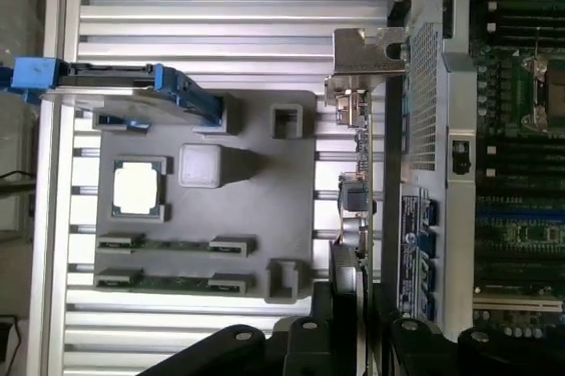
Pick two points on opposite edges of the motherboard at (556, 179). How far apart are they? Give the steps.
Physical span ≈ 31.3 cm
Opposite edges: (556, 2), (556, 336)
Span in pixels = 336 - 2 = 334 px
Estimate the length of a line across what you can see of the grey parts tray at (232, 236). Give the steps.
Physical span ≈ 21.3 cm
Opposite edges: (99, 188), (312, 198)
Span in pixels = √((312 - 99)² + (198 - 188)²) = 213 px
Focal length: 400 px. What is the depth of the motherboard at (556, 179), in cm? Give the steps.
Distance = focal length × physical span / span in pixels = 400 × 31.3 / 334 = 37.5 cm
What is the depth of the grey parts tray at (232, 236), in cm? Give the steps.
Distance = focal length × physical span / span in pixels = 400 × 21.3 / 213 = 40.0 cm
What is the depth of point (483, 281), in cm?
36.5
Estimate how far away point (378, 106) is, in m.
0.391
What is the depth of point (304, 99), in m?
0.392
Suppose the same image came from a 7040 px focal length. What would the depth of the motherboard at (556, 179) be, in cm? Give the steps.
Distance = focal length × physical span / span in pixels = 7040 × 31.3 / 334 = 659.7 cm
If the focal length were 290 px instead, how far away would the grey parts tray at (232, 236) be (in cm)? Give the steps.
Distance = focal length × physical span / span in pixels = 290 × 21.3 / 213 = 29.0 cm
